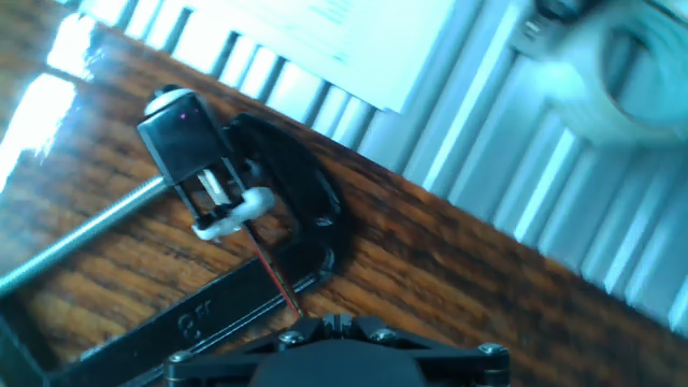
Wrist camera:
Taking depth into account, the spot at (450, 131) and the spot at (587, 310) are 17.2 cm apart.
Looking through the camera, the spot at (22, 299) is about 37.5 cm away.
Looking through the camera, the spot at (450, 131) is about 37.3 cm away.
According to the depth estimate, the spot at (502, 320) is 37.5 cm from the camera.
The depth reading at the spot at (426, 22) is 36.8 cm.
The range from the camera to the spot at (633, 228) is 37.5 cm.
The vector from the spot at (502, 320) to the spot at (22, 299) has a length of 37.0 cm.
